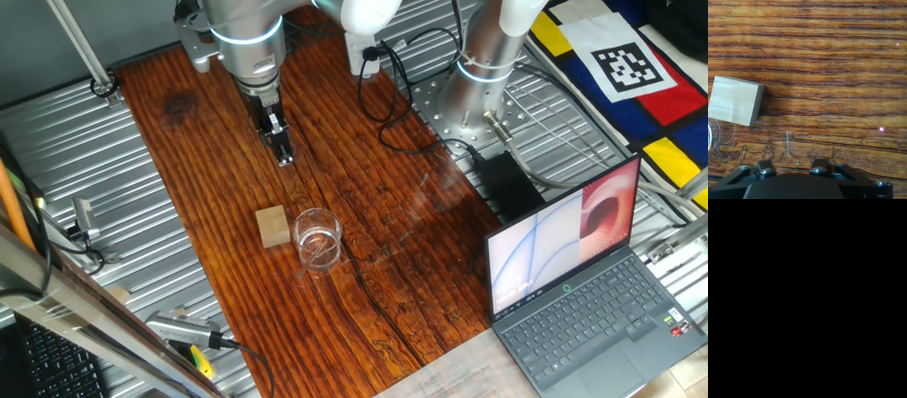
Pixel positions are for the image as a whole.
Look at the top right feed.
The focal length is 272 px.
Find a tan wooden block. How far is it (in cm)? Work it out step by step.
Location: (736, 100)
Endpoints: (730, 121), (740, 79)
Size in the image = sqrt((740 - 730)**2 + (121 - 79)**2) = 43 px
Actual size ~ 5.8 cm
Distance from the camera = focal length * actual size / size in the image = 272 * 5.8 / 43 = 36.7 cm
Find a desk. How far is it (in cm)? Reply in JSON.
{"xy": [875, 72], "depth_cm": 41.2}
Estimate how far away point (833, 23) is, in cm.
41.6
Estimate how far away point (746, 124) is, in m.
0.363
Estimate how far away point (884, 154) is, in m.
0.409
